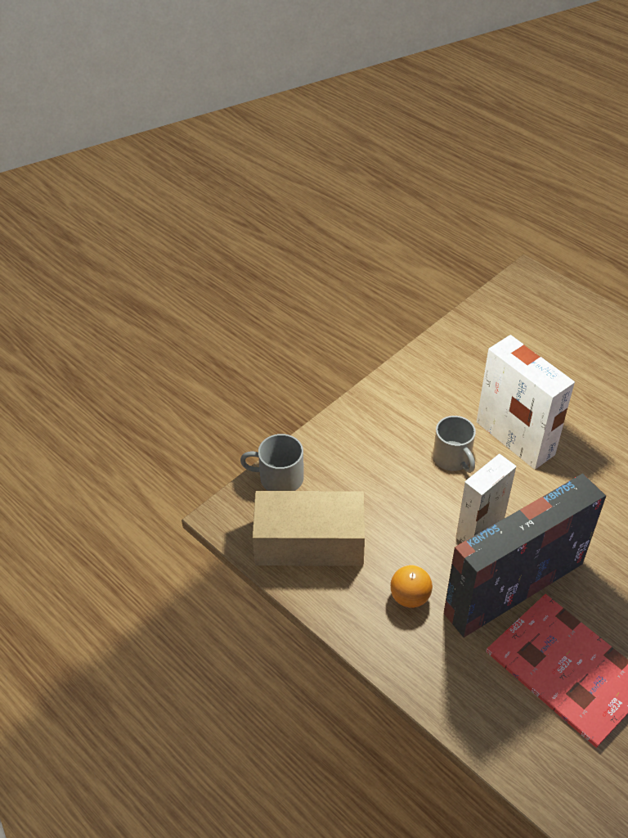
<question>How far does the book at pixel (567,668) lie from the point of view of this shot in feet?</question>
<answer>5.4 feet.</answer>
<question>what depth is the box at pixel (523,401) at
In feet, please.</question>
<answer>6.1 feet.</answer>
<question>The mug at pixel (455,435) farther than the spot at pixel (496,603) by in feet?</question>
<answer>1.0 feet.</answer>
<question>what is distance between the spot at pixel (161,745) and the mug at pixel (455,435)
In feet, please.</question>
<answer>3.3 feet.</answer>
<question>Which object has the greater depth, the spot at pixel (161,745) or the spot at pixel (342,492)?</question>
<answer>The spot at pixel (161,745).</answer>
<question>How much distance separates the camera from the spot at pixel (537,452) in feet?</question>
<answer>6.2 feet.</answer>
